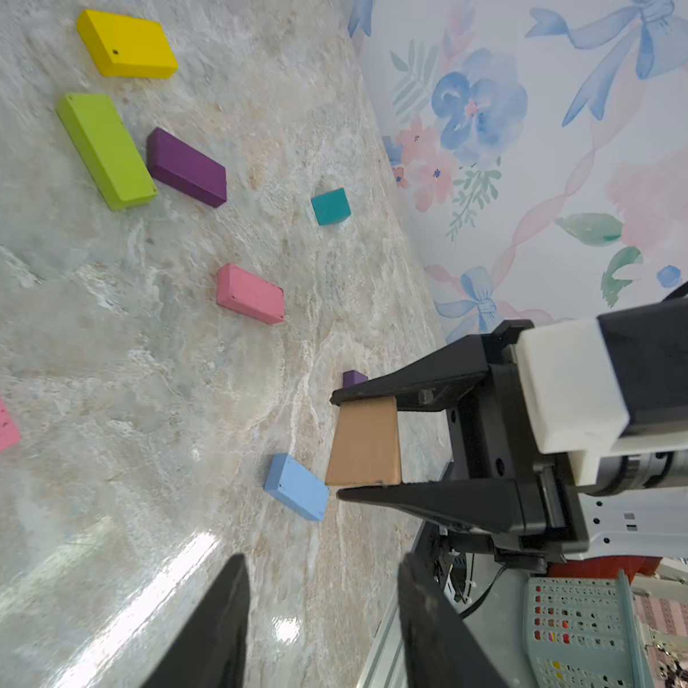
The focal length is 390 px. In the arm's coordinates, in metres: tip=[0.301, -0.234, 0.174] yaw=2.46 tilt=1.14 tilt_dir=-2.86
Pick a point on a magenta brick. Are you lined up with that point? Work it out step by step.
Magenta brick: at (179, 165)
Spot straight below the gripper: (70, 541)
Gap right in the picture ~ 0.014 m
Gap up in the picture ~ 0.227 m
Picture right, in the arm's axes = (cos(yaw), sin(yaw)) = (cos(2.46), sin(2.46)) = (-0.777, 0.630)
Picture up, in the arm's axes = (-sin(yaw), cos(yaw)) = (-0.630, -0.777)
Move = gap right * picture right + gap up * picture up = 0.014 * (-0.777, 0.630) + 0.227 * (-0.630, -0.777) = (-0.154, -0.168) m
Goal = tip + move = (0.301, -0.234) + (-0.154, -0.168) = (0.147, -0.402) m
Distance to move = sqrt((-0.154)**2 + (-0.168)**2) = 0.228 m
Lined up (within 0.02 m)? 0.228 >= 0.02, so no
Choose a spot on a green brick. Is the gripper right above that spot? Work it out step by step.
Green brick: at (110, 156)
Spot straight below the gripper: (70, 541)
Gap right in the picture ~ -0.028 m, after correcting for the viewing angle (in raw pixels, the point is right of the landing spot)
Gap up in the picture ~ 0.200 m
Picture right, in the arm's axes = (cos(yaw), sin(yaw)) = (cos(2.46), sin(2.46)) = (-0.777, 0.630)
Picture up, in the arm's axes = (-sin(yaw), cos(yaw)) = (-0.630, -0.777)
Move = gap right * picture right + gap up * picture up = -0.028 * (-0.777, 0.630) + 0.200 * (-0.630, -0.777) = (-0.104, -0.173) m
Goal = tip + move = (0.301, -0.234) + (-0.104, -0.173) = (0.197, -0.407) m
Distance to move = sqrt((-0.104)**2 + (-0.173)**2) = 0.202 m
Lined up (within 0.02 m)? 0.202 >= 0.02, so no
